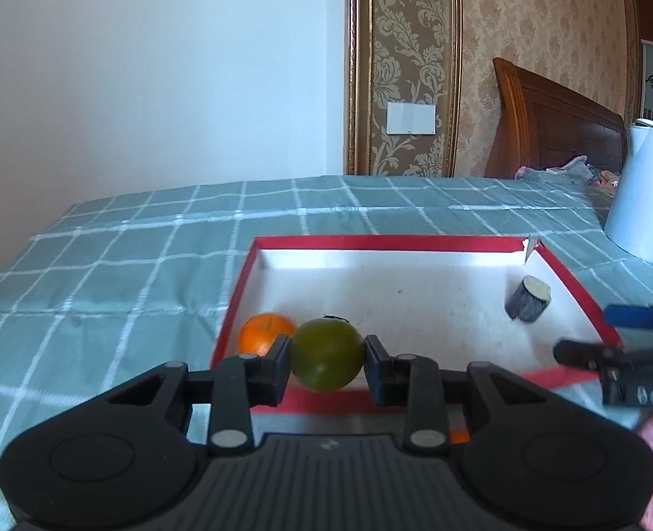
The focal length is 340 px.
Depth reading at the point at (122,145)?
65.8 cm
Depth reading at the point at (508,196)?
57.6 cm
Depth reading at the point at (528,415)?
6.1 cm
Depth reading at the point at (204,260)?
36.0 cm
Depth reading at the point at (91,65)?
53.1 cm
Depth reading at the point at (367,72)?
73.5 cm
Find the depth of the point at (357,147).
82.3 cm
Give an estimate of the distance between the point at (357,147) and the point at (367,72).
19.8 cm
